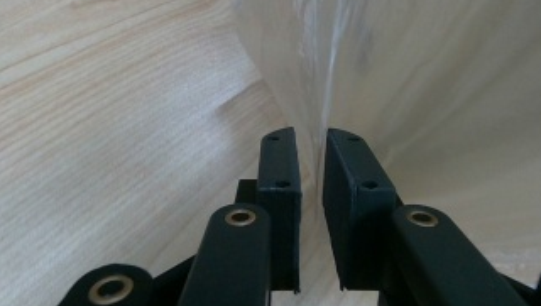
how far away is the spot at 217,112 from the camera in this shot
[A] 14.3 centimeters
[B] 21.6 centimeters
A
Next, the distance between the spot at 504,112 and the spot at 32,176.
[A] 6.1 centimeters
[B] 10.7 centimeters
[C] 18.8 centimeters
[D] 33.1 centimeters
C
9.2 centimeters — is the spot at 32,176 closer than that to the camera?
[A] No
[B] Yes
A
